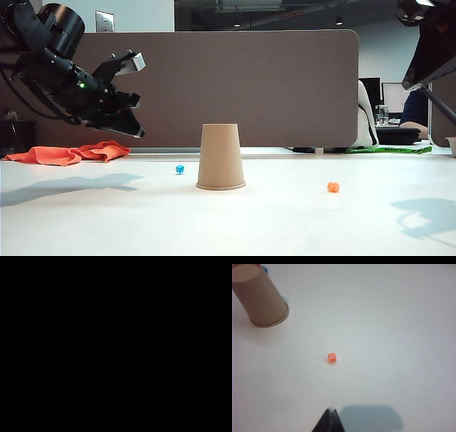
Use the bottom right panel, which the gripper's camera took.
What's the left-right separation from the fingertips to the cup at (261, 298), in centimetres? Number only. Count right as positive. -13.1
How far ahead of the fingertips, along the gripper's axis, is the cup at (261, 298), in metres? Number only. 0.197
